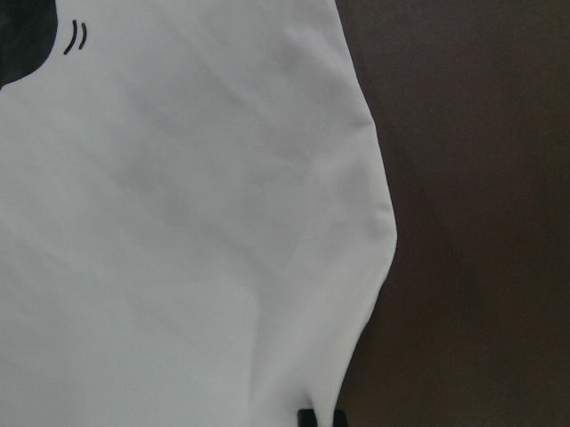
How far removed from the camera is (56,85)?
0.24 meters

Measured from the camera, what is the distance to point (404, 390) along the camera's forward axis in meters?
0.21

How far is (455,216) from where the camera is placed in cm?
21.0

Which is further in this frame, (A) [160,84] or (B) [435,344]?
(A) [160,84]

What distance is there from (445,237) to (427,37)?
0.346 feet

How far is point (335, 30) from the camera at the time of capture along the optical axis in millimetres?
223

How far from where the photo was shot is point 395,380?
8.28 inches

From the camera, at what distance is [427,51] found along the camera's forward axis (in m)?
0.22

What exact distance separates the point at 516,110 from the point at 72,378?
11.12 inches

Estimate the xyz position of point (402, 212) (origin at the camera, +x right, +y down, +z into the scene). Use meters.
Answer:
(0.060, 0.000, 0.214)

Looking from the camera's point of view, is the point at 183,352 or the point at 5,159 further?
the point at 5,159

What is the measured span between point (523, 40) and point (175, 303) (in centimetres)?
23.1

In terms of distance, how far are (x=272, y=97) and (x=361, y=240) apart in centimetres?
9.2

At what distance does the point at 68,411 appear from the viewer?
236 millimetres

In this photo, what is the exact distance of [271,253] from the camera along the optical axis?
22.2 cm

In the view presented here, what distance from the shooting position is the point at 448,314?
0.21 metres

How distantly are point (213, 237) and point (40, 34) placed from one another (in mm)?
165

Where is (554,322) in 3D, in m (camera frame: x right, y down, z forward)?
(0.131, 0.054, 0.200)

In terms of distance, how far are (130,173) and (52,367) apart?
12.2 centimetres

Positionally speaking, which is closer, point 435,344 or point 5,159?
point 435,344

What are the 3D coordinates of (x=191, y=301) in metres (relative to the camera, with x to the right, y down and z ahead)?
(-0.053, 0.049, 0.228)
